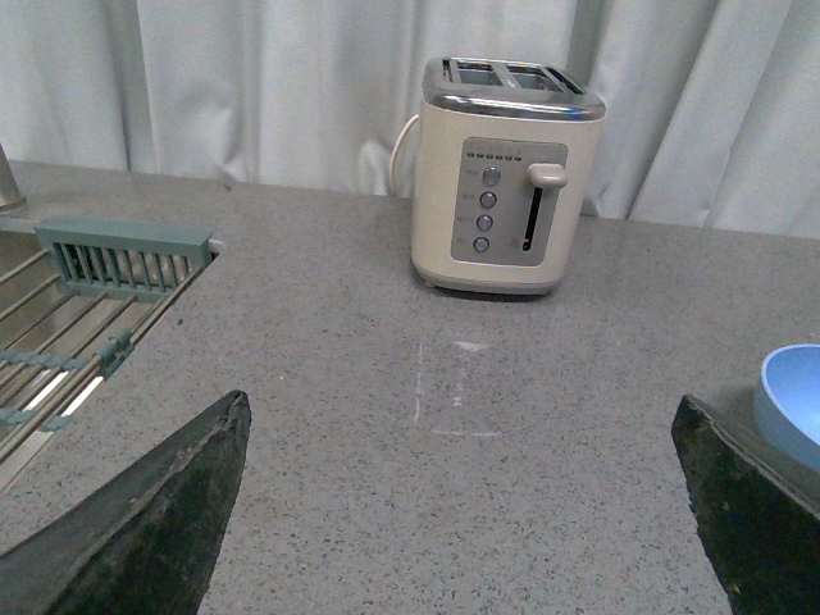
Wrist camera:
Operator: Please estimate how far the blue bowl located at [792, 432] lies ahead of the gripper tips along its pointing axis. No need to be exact. Tell me briefly.
Robot: 15 cm ahead.
Operator: In the left-right direction, how far is the blue bowl from the fingers? No need to be exact. Tell me briefly.
Robot: It's 22 cm right.
Operator: Does the robot need to move its hand up or down, as its camera sees things, to point at the blue bowl? Tell me briefly.
Robot: It's down.
